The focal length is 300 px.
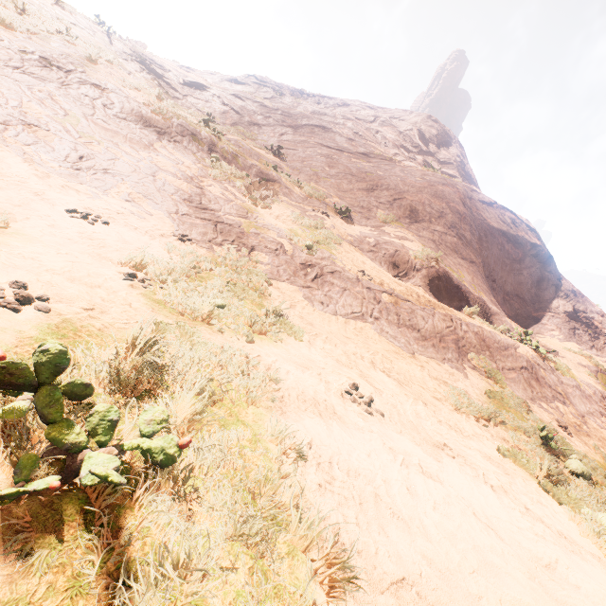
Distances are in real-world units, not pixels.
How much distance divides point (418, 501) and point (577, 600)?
1.29 metres

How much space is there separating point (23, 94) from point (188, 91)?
1532 cm

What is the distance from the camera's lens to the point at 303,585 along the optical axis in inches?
59.6

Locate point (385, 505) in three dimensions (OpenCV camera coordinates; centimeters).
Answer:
(65, 159, 238)

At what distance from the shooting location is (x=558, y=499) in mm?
3984

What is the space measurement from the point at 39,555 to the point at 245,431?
53.7 inches

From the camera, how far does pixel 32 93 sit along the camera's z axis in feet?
26.1

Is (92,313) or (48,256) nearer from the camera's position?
(92,313)

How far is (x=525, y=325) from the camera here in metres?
17.6

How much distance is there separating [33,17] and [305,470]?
816 inches

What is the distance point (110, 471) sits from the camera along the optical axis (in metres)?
1.25

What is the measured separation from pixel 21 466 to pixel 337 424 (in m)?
2.50

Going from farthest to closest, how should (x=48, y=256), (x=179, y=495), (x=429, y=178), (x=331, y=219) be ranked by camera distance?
(x=429, y=178) > (x=331, y=219) > (x=48, y=256) > (x=179, y=495)

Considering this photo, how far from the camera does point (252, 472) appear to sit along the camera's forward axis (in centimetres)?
202

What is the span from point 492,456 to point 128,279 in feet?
19.0

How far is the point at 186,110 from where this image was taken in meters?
18.0

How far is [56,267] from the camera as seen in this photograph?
355cm

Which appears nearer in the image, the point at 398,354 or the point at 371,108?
the point at 398,354

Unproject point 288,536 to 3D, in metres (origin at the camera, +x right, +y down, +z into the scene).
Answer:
(-0.08, 1.27, 1.65)

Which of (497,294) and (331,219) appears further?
(497,294)

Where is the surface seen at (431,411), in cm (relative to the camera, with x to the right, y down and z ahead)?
(211, 178, 497)

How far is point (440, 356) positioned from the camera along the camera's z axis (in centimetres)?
781

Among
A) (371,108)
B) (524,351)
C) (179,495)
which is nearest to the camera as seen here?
(179,495)
